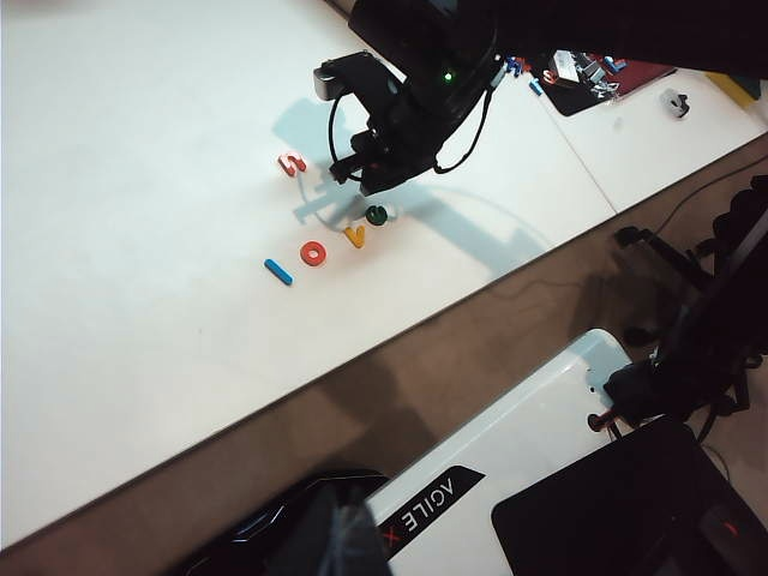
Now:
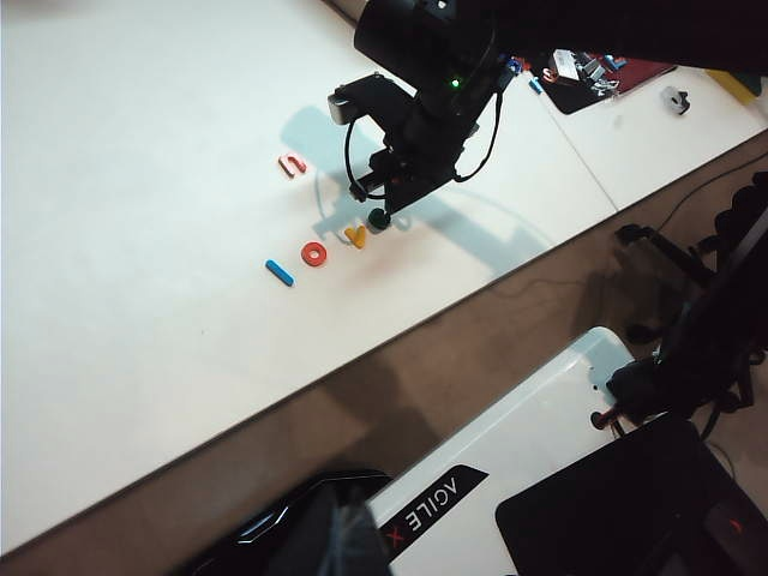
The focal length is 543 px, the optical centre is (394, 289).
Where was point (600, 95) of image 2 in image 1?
[600, 97]
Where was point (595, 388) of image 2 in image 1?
[592, 389]
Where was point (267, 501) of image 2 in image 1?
[262, 500]
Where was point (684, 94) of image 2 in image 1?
[684, 97]
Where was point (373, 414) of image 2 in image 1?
[370, 414]
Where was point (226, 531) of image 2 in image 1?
[220, 530]
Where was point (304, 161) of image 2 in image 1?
[303, 160]
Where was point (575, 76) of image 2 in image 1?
[575, 77]
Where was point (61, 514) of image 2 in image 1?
[56, 512]
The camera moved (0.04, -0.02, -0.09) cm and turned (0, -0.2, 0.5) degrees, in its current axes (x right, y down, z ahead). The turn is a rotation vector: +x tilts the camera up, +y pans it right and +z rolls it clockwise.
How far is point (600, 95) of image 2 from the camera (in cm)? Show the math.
In image 1: (600, 97)
Lens distortion: small
Corrected for the turn = (600, 97) rotated by (0, 0.2, -0.5) degrees = (600, 95)
Disparity in x = 600 - 600 = 0 px, too small to triangulate
Depth by eye ~ 84.9 cm
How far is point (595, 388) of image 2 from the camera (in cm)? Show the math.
In image 1: (592, 389)
Lens distortion: small
Corrected for the turn = (592, 389) rotated by (0, 0.2, -0.5) degrees = (595, 387)
Disparity in y = 387 - 388 = -1 px, too small to triangulate
Depth by eye ~ 62.9 cm
